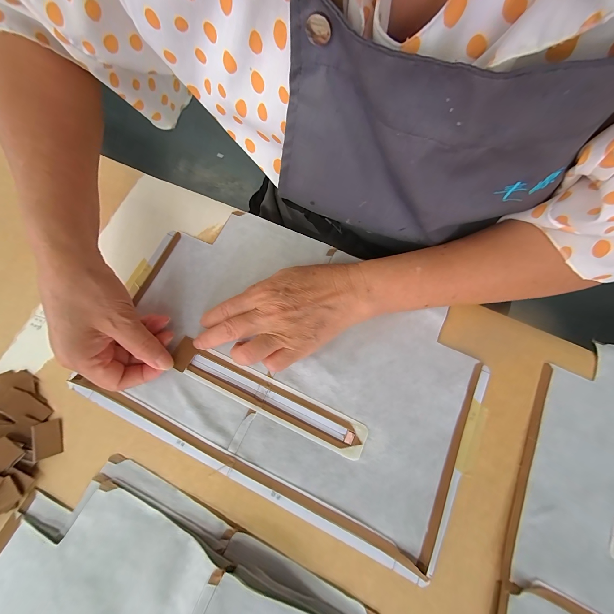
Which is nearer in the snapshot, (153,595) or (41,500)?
(153,595)

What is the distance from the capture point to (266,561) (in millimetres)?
214

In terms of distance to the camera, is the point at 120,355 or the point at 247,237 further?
the point at 247,237

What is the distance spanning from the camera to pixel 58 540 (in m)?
0.216

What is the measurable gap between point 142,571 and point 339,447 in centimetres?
18.0

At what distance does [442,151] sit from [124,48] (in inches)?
10.74

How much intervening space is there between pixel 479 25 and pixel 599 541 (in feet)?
1.219

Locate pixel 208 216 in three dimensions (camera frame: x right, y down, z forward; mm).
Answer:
(-118, -109, 315)

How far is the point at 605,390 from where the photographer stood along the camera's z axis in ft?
0.818

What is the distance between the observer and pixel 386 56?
0.124 m

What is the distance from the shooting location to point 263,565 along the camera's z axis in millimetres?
212

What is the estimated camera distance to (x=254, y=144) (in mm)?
249

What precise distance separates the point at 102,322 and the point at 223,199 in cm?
117.8

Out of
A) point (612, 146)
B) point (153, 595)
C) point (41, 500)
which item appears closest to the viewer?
point (612, 146)

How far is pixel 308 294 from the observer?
0.777 ft

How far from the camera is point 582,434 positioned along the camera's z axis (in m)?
0.239

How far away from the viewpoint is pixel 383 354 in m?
0.264

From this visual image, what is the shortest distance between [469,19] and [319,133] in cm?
9.8

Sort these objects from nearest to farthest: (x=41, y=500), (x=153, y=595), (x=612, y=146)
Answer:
(x=612, y=146) → (x=153, y=595) → (x=41, y=500)

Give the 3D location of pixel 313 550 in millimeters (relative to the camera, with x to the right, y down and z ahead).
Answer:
(5, 202, 219)

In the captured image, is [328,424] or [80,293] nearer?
[80,293]

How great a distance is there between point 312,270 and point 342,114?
0.394 ft

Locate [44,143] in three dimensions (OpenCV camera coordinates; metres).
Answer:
(-0.211, -0.131, 0.211)
